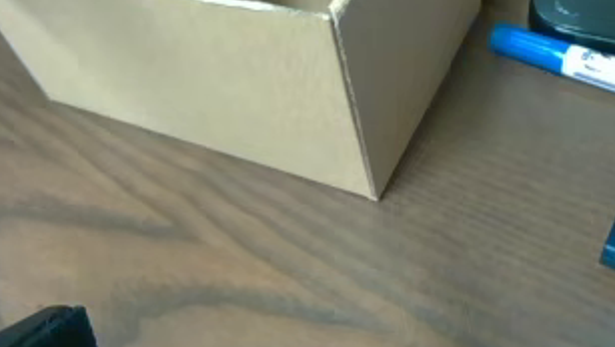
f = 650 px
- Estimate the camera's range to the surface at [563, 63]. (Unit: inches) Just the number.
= 11.1
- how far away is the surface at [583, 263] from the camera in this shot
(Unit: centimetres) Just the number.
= 23.5
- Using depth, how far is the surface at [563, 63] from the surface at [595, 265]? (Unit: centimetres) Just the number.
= 9.8
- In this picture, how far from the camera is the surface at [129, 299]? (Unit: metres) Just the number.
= 0.271
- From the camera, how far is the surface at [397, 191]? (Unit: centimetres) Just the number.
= 27.4
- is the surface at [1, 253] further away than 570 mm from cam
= No
